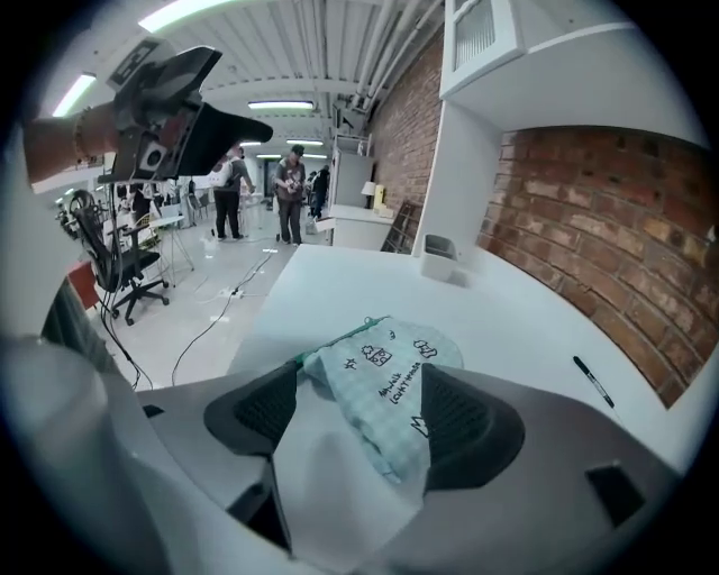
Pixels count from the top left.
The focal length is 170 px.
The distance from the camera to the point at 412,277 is 0.40 m.
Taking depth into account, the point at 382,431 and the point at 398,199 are 1.69 m apart.
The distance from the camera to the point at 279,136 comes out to 3.06 m.
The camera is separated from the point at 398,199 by 1.47 m.
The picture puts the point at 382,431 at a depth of 0.09 m.
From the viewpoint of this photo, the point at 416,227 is 1.13 m away.
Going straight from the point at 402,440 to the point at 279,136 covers 5.08 m.
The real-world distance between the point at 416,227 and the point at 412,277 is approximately 0.87 m.
